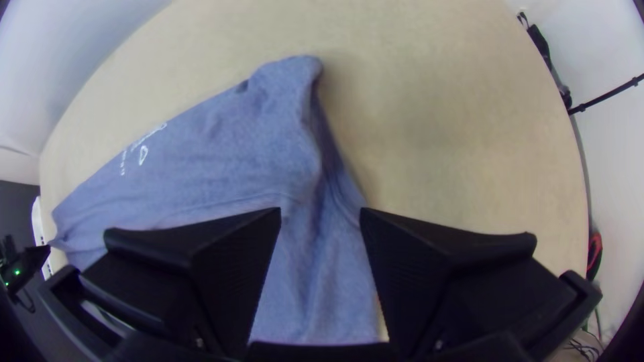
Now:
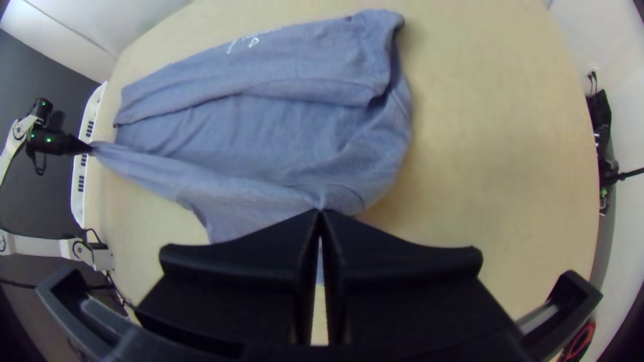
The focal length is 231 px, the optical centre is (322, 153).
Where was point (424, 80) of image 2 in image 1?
[373, 154]
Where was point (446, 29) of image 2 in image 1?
[382, 58]
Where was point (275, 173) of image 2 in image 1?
hidden
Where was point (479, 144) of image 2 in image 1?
[458, 211]
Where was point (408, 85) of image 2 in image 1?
[354, 171]
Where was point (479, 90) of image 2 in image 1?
[446, 139]
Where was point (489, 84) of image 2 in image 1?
[456, 125]
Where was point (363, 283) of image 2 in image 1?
on the gripper
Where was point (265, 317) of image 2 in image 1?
on the gripper
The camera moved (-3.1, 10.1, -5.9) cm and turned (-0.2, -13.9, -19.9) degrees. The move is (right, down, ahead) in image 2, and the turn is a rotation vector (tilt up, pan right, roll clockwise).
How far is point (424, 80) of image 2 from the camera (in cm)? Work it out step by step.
Match in image 1: (373, 154)
Lens distortion: too large to triangulate
Depth by eye ≈ 22.6 cm
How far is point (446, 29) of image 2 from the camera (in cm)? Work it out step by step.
Match in image 1: (382, 58)
Lens distortion: too large to triangulate
Depth by eye ≈ 22.9 cm
